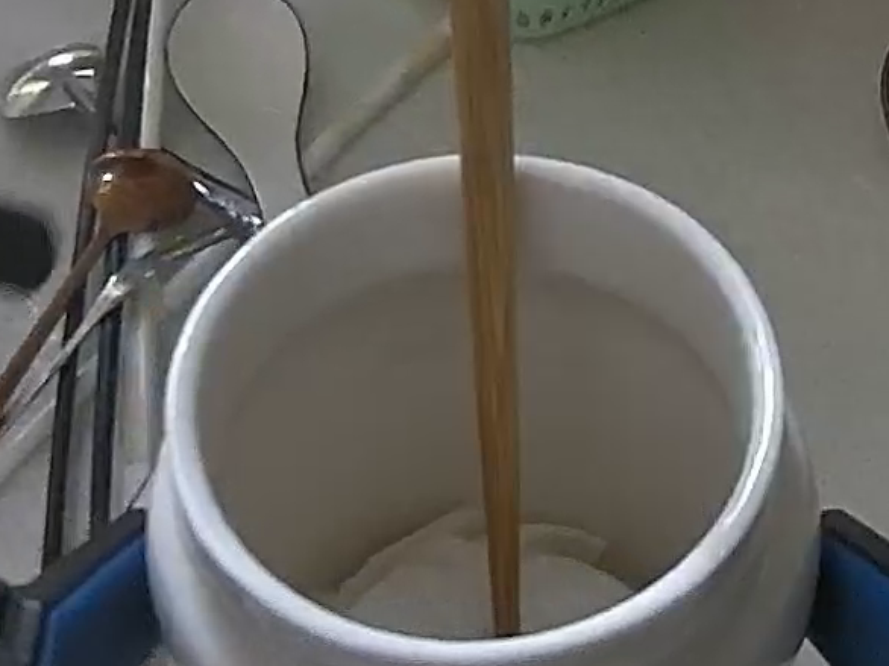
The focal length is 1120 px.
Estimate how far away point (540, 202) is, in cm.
13.1
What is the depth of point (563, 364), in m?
0.143
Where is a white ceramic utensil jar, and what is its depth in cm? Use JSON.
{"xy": [316, 436], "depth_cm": 13.9}
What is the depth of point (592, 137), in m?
0.337
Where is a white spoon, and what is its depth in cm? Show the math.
Pixel: (240, 59)
Edges: (207, 126), (306, 56)
Span in pixels = √((306 - 207)² + (126 - 56)²) = 121 px
Physical span ≈ 3.9 cm
Distance from the camera = focal length × physical span / span in pixels = 1120 × 3.9 / 121 = 36.1 cm
